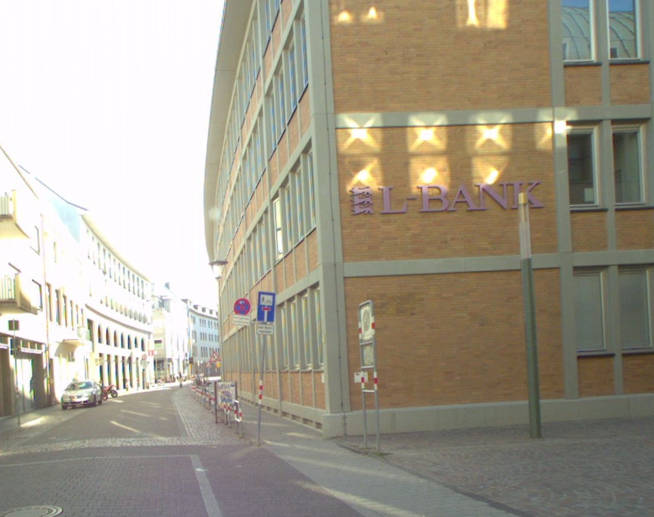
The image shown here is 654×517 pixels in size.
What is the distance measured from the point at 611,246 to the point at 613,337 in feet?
6.57

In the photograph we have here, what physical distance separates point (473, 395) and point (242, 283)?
1383 cm

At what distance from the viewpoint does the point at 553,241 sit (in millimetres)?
14411

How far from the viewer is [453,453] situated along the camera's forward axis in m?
9.48

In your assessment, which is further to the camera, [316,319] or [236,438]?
[316,319]

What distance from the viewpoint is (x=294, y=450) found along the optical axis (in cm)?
1040

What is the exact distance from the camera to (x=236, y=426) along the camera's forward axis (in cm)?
1512

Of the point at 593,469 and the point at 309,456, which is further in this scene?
the point at 309,456

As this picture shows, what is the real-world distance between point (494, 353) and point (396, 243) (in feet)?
10.7

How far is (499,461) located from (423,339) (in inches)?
183

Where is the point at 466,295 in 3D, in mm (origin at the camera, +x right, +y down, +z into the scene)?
(2907, 886, 13600)

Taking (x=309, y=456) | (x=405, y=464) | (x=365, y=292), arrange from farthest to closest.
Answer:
(x=365, y=292), (x=309, y=456), (x=405, y=464)

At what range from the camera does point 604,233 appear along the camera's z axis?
14.8 meters

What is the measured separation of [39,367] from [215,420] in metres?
16.8

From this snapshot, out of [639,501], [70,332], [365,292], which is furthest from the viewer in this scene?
[70,332]

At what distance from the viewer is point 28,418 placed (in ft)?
66.7

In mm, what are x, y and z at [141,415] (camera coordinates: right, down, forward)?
(-6645, 5475, 18902)

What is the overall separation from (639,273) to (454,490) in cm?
995

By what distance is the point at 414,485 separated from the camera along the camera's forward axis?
7180 millimetres

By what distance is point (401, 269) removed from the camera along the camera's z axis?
42.5ft

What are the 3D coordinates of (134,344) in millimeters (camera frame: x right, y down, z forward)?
(-24770, 10504, 68711)

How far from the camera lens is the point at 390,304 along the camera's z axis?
13065 mm

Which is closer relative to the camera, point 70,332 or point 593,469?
point 593,469
